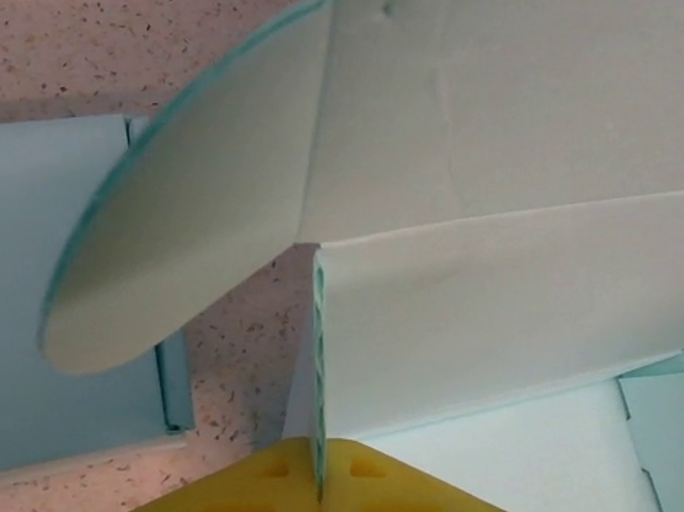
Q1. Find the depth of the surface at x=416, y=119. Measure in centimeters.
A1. About 7.2 centimeters.

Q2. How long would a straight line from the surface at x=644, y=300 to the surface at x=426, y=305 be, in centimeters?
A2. About 6.6 centimeters, straight-line.

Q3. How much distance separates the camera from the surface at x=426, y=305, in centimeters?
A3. Estimated at 11.7 centimeters.

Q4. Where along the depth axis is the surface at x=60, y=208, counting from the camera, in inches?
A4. Estimated at 6.5 inches.

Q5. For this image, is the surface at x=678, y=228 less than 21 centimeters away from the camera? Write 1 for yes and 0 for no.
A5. 1

